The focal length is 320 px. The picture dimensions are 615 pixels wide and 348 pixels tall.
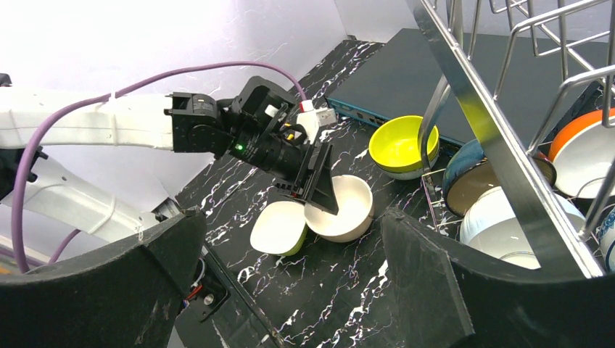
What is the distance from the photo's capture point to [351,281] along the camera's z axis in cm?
48.5

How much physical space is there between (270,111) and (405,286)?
0.340 meters

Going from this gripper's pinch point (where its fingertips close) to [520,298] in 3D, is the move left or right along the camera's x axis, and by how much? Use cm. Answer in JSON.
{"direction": "right", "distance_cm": 4.4}

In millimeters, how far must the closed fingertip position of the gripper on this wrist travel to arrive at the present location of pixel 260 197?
549

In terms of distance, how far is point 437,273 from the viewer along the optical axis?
3.41 inches

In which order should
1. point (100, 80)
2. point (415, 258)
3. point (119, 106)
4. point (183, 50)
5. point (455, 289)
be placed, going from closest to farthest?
1. point (455, 289)
2. point (415, 258)
3. point (119, 106)
4. point (100, 80)
5. point (183, 50)

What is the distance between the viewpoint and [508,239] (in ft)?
1.106

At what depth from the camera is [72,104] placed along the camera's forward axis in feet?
1.132

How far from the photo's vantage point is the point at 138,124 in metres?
0.371

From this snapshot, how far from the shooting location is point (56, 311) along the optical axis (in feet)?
0.197

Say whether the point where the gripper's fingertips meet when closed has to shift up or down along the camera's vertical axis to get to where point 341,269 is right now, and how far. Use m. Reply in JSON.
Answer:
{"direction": "down", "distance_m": 0.130}

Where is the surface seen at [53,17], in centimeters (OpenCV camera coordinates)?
(-46.3, -29.2, 56.6)

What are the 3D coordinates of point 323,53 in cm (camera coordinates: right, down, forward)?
(4.7, -38.8, 98.1)

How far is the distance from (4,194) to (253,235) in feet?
1.102

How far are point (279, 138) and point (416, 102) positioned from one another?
1.029 ft

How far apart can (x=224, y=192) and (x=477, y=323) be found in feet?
2.392

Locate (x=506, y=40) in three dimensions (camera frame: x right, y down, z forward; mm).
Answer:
(393, -272, 615)

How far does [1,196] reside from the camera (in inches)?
13.93

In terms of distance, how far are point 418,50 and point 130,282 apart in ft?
2.538

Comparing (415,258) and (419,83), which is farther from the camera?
(419,83)

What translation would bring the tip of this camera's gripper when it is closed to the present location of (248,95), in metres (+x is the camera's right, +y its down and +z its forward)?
(-0.069, -0.123, 0.254)

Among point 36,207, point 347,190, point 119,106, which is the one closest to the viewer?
point 119,106

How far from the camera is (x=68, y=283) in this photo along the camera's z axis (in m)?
0.063

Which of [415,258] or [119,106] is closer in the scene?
[415,258]

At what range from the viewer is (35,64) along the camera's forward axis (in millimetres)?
574

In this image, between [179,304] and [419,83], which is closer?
[179,304]

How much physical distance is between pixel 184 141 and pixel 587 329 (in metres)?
0.404
